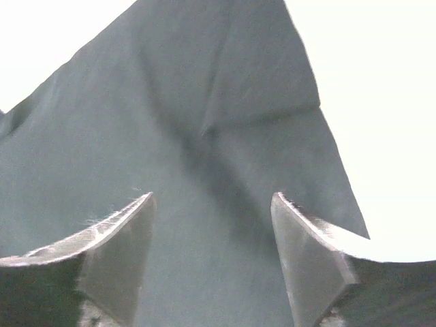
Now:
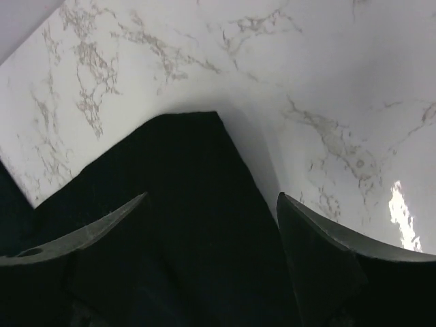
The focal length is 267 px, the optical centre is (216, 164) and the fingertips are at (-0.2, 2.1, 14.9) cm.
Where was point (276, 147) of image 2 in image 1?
out of view
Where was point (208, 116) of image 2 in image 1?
out of view
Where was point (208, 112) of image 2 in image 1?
out of view
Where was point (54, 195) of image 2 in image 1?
[36, 90]
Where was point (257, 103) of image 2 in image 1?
out of view
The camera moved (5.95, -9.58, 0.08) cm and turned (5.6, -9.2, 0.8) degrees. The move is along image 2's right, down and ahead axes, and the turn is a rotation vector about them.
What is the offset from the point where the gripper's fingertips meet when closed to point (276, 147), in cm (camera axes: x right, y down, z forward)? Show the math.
Same point in image 1: out of view, so can't triangulate
Estimated depth ≈ 17.7 cm
Right of the camera = (x - centre x) * depth / focal length = (276 - 216) * 17.7 / 267 = 4.0 cm
Down from the camera = (y - centre y) * depth / focal length = (147 - 164) * 17.7 / 267 = -1.1 cm
Offset = (right, down, depth) - fingertips = (4.0, -1.1, 17.7) - (-0.2, 2.1, 14.9) = (4.2, -3.2, 2.8) cm
Between the fingers? no
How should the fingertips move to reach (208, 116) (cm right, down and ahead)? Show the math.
Same point in image 1: out of view, so can't triangulate
Estimated depth ≈ 19.4 cm
Right of the camera = (x - centre x) * depth / focal length = (208 - 216) * 19.4 / 267 = -0.6 cm
Down from the camera = (y - centre y) * depth / focal length = (116 - 164) * 19.4 / 267 = -3.5 cm
Offset = (right, down, depth) - fingertips = (-0.6, -3.5, 19.4) - (-0.2, 2.1, 14.9) = (-0.4, -5.6, 4.5) cm
Between the fingers? no
